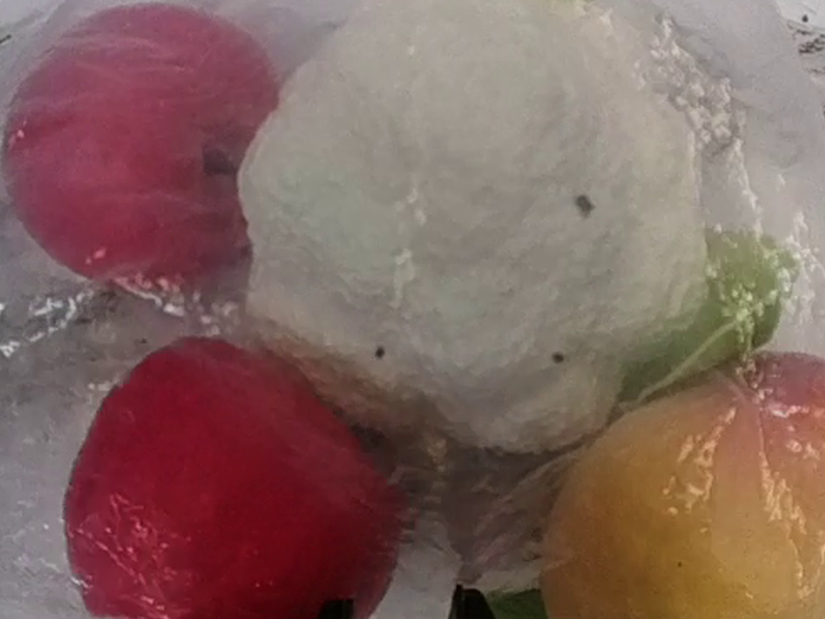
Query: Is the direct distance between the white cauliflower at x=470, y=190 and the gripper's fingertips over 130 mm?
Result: No.
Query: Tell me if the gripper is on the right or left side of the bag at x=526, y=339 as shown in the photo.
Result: Left.
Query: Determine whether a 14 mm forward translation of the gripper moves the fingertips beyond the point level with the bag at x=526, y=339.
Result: No.
